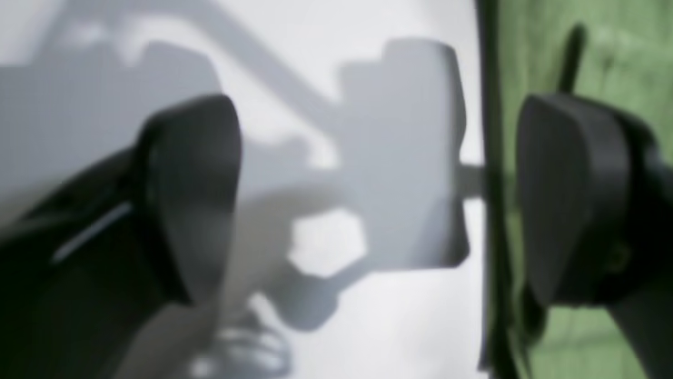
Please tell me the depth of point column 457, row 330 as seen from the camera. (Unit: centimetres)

17.3 cm

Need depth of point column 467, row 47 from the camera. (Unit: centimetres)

15.3 cm

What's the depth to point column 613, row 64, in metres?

0.151 m

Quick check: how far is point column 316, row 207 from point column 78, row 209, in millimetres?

96 mm

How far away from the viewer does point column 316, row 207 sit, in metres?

0.165 m

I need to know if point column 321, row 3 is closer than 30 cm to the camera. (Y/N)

Y

